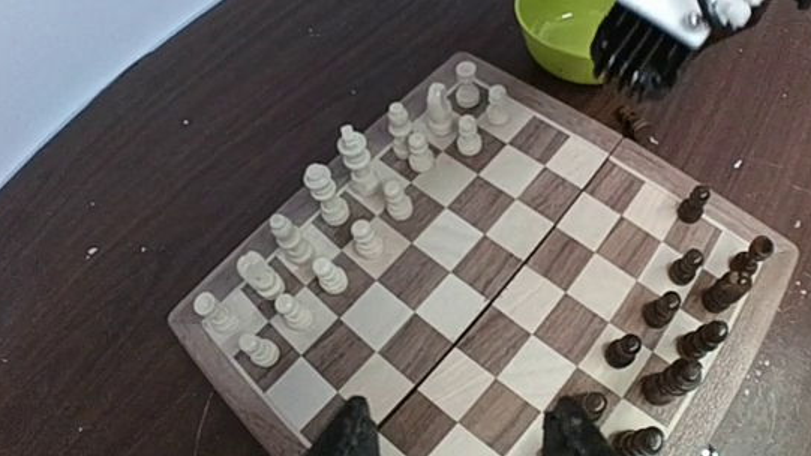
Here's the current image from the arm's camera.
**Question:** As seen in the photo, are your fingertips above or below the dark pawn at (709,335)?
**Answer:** Below

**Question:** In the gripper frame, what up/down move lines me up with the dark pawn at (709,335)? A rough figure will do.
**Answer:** 3 in down

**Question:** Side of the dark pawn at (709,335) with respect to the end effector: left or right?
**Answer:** Right

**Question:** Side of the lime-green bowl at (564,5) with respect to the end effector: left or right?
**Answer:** Right

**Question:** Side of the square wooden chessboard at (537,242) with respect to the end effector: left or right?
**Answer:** Right

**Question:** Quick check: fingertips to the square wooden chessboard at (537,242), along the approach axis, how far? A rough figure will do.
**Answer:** About 7 in

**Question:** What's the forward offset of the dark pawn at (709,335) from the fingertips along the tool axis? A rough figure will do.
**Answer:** About 4 in

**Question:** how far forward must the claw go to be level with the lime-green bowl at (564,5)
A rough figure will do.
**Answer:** About 14 in

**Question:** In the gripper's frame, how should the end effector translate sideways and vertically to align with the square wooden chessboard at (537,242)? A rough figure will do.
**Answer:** 2 in right, 3 in down

